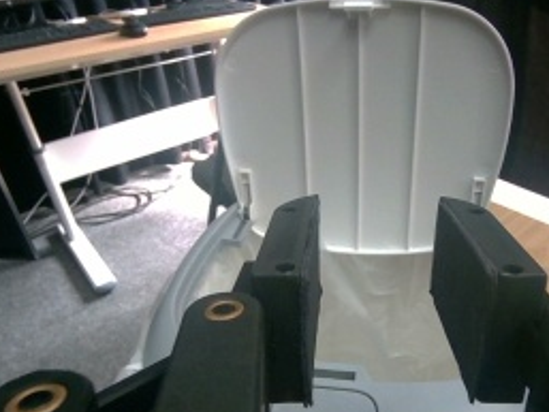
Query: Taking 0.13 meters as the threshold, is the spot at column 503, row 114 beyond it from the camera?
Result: yes
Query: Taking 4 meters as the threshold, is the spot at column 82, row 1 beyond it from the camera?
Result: no
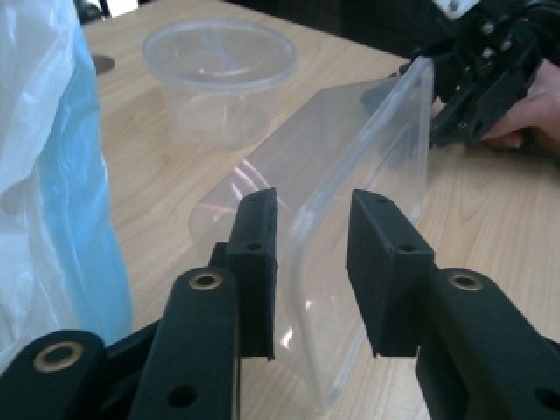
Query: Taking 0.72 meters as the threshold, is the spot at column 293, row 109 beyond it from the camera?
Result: no
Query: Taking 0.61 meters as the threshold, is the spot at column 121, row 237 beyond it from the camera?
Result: no
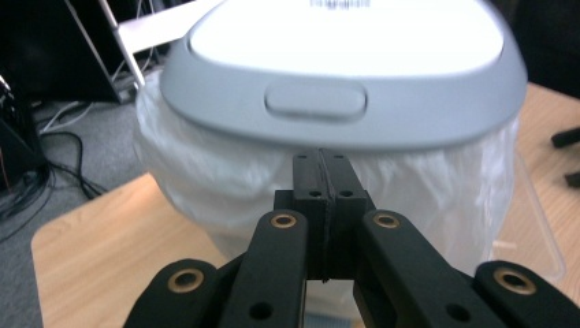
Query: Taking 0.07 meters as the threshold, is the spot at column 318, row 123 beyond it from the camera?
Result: yes
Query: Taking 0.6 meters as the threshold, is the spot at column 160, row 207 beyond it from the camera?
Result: no
